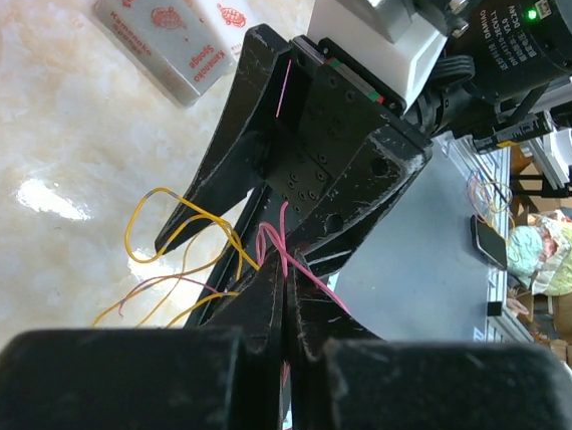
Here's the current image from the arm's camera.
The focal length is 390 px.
How far into the scene is the spot at pixel (558,215), counting from the camera?

105.2 inches

Please tell me the depth of the spot at pixel (176,312) as seen from the camera.

13.0 inches

Depth estimate for the spot at pixel (69,290), please.

10.9 inches

Of the spot at pixel (105,5) and the spot at pixel (201,381), is the latter farther from the camera? Answer yes or no.

no

What is the distance between the camera and the spot at pixel (176,317)?

12.8 inches

Let me know the depth of the spot at pixel (191,55).

14.3 inches

